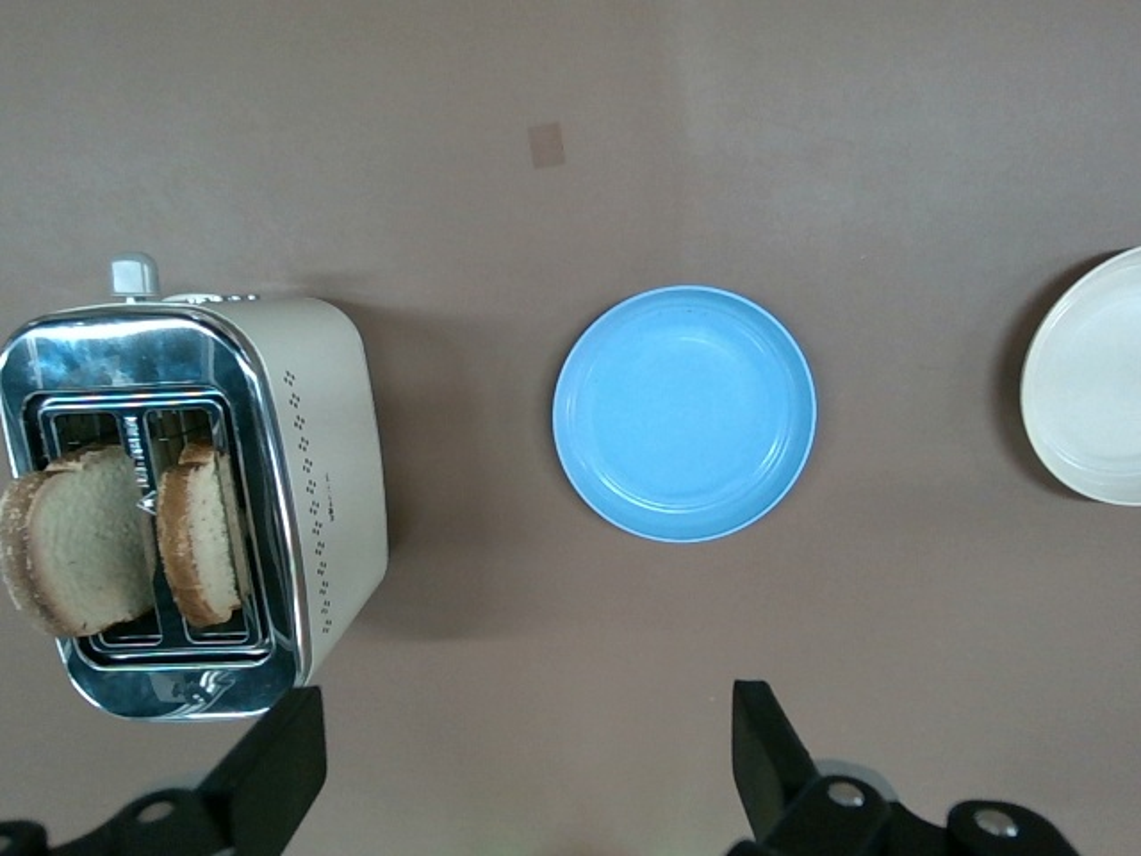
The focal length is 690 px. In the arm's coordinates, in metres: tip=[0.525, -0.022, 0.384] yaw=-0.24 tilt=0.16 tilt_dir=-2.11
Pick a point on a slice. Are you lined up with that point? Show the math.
Slice: at (73, 525)
Spot straight below the gripper: (584, 398)
Offset right in the image ≈ -0.269 m
Offset up in the image ≈ -0.029 m
Image right, in the arm's axes = (cos(yaw), sin(yaw)) = (cos(-0.24), sin(-0.24)) = (0.971, -0.238)
Image up, in the arm's axes = (-sin(yaw), cos(yaw)) = (0.238, 0.971)
Move = offset right * image right + offset up * image up = -0.269 * (0.971, -0.238) + (-0.029) * (0.238, 0.971) = (-0.268, 0.036) m
Target = tip + move = (0.525, -0.022) + (-0.268, 0.036) = (0.257, 0.014) m
Distance to move = sqrt((-0.268)^2 + 0.036^2) = 0.270 m
Lined up (within 0.02 m)? 0.270 >= 0.02, so no
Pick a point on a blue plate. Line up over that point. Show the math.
Blue plate: at (683, 393)
Spot straight below the gripper: (584, 398)
Offset right in the image ≈ 0.076 m
Offset up in the image ≈ 0.001 m
Image right, in the arm's axes = (cos(yaw), sin(yaw)) = (cos(-0.24), sin(-0.24)) = (0.971, -0.238)
Image up, in the arm's axes = (-sin(yaw), cos(yaw)) = (0.238, 0.971)
Move = offset right * image right + offset up * image up = 0.076 * (0.971, -0.238) + 0.001 * (0.238, 0.971) = (0.074, -0.017) m
Target = tip + move = (0.525, -0.022) + (0.074, -0.017) = (0.599, -0.039) m
Distance to move = sqrt(0.074^2 + (-0.017)^2) = 0.076 m
Lined up before the move (within 0.02 m)? 0.076 >= 0.02, so no
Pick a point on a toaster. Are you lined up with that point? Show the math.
Toaster: at (255, 375)
Spot straight below the gripper: (584, 398)
Offset right in the image ≈ -0.170 m
Offset up in the image ≈ 0.047 m
Image right, in the arm's axes = (cos(yaw), sin(yaw)) = (cos(-0.24), sin(-0.24)) = (0.971, -0.238)
Image up, in the arm's axes = (-sin(yaw), cos(yaw)) = (0.238, 0.971)
Move = offset right * image right + offset up * image up = -0.170 * (0.971, -0.238) + 0.047 * (0.238, 0.971) = (-0.154, 0.086) m
Target = tip + move = (0.525, -0.022) + (-0.154, 0.086) = (0.371, 0.064) m
Distance to move = sqrt((-0.154)^2 + 0.086^2) = 0.176 m
Lined up (within 0.02 m)? 0.176 >= 0.02, so no
